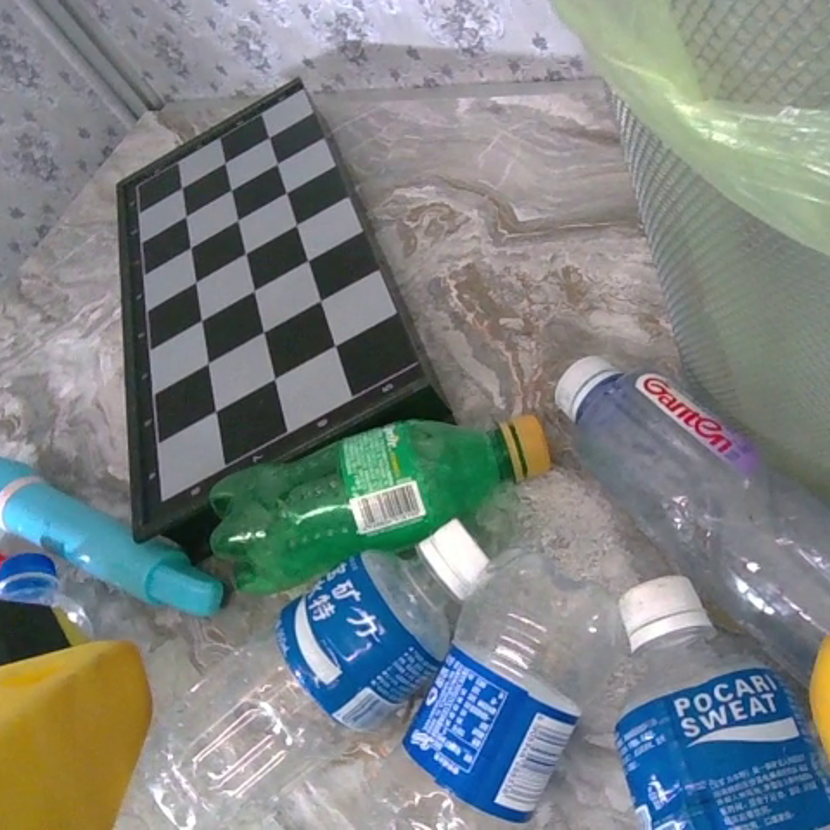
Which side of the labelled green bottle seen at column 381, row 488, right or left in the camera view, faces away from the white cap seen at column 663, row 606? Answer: left
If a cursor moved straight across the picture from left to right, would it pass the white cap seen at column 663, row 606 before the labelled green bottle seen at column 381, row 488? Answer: no
